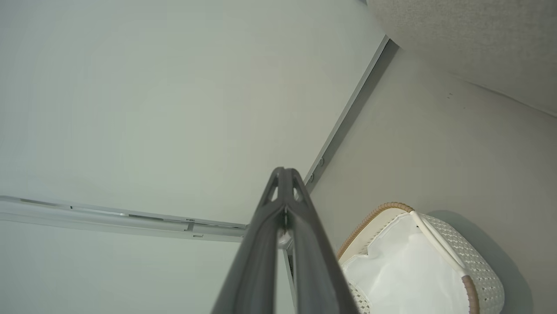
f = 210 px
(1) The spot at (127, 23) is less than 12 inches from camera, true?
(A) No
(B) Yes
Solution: A
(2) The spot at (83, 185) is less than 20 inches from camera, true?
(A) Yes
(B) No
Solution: B
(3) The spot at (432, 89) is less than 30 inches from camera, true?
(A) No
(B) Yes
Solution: B
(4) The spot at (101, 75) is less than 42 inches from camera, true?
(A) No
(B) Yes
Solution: B
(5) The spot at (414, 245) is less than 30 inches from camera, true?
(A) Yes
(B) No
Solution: A
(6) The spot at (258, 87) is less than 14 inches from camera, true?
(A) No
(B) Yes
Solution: A
